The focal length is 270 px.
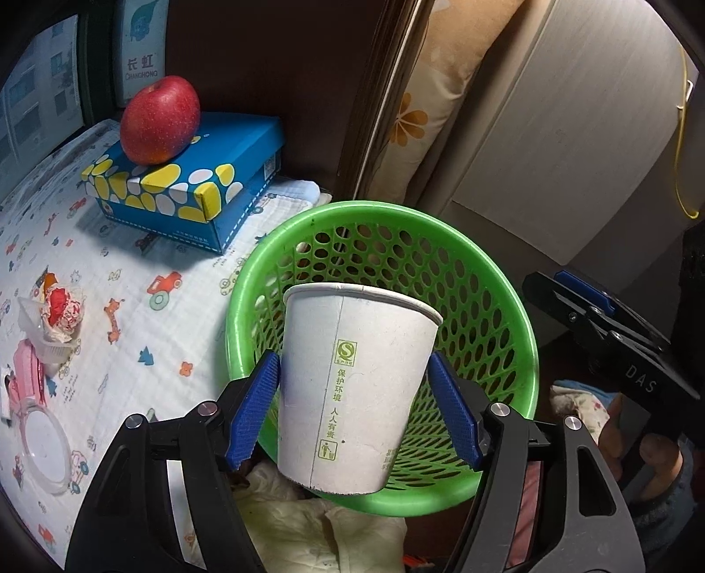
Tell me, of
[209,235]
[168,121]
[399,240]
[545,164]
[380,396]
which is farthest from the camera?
[545,164]

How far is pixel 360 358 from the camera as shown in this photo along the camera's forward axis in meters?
0.095

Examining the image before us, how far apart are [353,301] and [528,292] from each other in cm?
10.8

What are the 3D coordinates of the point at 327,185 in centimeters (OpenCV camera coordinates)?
(-3.6, -13.1, 34.1)

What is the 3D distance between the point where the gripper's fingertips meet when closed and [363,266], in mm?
196

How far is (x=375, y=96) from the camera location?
0.254 meters

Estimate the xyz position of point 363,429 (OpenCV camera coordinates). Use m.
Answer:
(0.003, 0.053, 0.090)

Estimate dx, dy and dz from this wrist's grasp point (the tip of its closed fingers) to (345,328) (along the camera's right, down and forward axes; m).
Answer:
(-0.003, -0.019, -0.033)

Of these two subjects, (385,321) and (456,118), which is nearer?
(385,321)

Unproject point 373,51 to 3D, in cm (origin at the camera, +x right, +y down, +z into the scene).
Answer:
(1.9, -23.2, 19.6)

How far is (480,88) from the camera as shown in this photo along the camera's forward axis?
0.462 meters

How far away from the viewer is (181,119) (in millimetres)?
172

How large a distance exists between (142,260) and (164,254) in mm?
31

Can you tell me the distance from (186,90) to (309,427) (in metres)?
0.281

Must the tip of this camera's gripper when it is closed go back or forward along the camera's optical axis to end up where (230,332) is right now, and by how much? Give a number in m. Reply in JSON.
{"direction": "forward", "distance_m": 0.027}

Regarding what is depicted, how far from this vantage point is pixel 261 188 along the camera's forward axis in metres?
0.298

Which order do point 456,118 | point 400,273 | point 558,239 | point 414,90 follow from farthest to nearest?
point 456,118 → point 558,239 → point 414,90 → point 400,273

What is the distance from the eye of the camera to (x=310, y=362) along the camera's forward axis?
0.319ft

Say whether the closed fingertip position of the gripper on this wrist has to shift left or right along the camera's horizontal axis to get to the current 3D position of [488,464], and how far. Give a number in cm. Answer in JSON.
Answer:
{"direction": "right", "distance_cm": 3.8}

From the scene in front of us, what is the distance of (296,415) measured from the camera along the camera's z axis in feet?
0.309

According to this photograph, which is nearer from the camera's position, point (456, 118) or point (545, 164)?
point (545, 164)

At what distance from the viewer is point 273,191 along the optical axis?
31.5 centimetres

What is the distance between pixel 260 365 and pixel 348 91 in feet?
0.903

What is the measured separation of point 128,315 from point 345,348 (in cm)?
23.6

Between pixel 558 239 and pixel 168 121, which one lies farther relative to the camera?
pixel 558 239

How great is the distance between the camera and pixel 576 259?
537 millimetres

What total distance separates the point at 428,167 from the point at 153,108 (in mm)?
743
